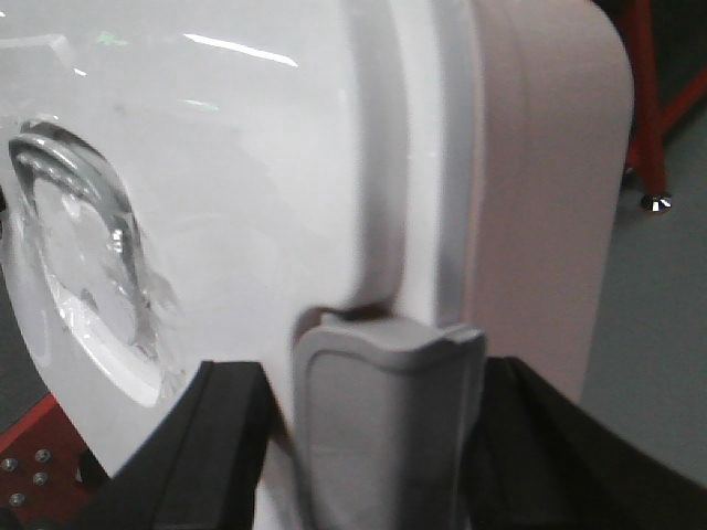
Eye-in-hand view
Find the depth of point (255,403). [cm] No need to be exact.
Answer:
10 cm
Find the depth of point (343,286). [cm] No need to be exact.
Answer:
10 cm
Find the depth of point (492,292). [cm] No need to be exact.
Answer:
11 cm
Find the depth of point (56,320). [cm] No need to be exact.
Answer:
28 cm
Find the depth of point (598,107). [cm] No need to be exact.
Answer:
12 cm
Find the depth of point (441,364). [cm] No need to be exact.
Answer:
9 cm
